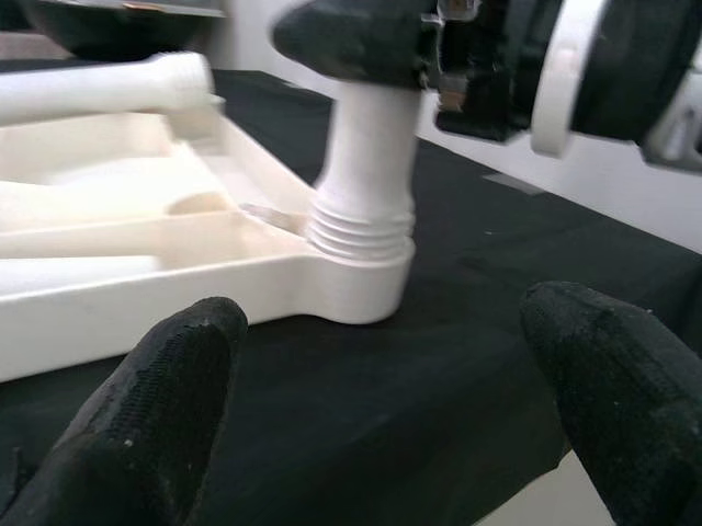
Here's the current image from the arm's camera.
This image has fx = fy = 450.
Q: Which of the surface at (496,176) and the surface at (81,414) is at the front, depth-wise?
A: the surface at (81,414)
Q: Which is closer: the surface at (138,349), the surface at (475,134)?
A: the surface at (138,349)
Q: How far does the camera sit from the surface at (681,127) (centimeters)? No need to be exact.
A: 14 cm
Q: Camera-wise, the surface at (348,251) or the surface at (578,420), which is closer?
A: the surface at (578,420)
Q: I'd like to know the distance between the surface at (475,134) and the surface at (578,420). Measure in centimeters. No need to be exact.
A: 11 cm
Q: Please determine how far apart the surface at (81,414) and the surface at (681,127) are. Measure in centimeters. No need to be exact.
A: 18 cm
